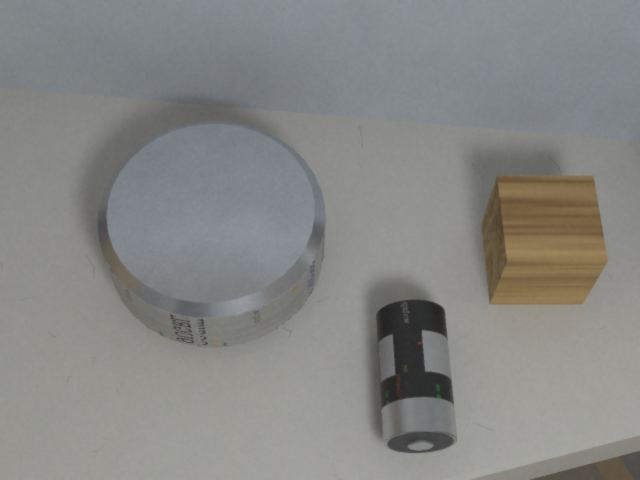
### How far into the scene is the battery located at (415,377), counting from the camera in mm?
Roughly 349 millimetres.

### Tell me the distance from the viewpoint to the surface at (397,37). Report lengths in mm.
Roughly 387 millimetres.

### Where along the depth axis is the surface at (582,359), counting from the camera in mm?
Roughly 382 millimetres.

### What is the depth value of the block located at (543,240) in mm?
Roughly 364 millimetres.

### Need depth of the can located at (213,233) from the camera. Report lengths in mm.
Roughly 365 millimetres.

